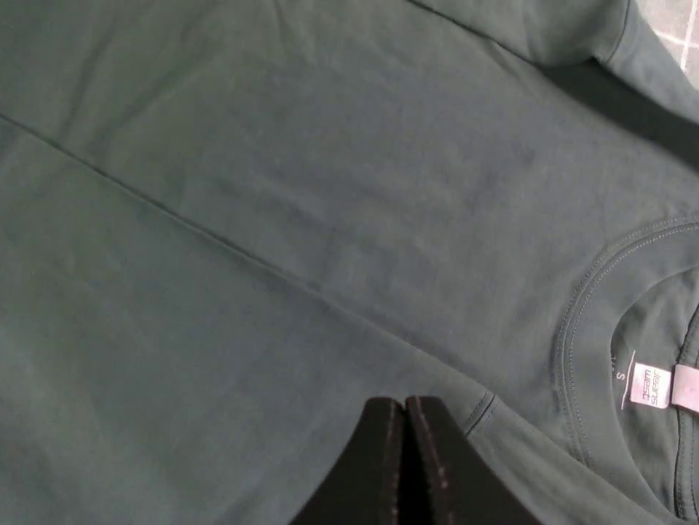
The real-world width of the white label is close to 2.1 centimeters.
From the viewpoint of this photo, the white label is 33.9 centimeters away.
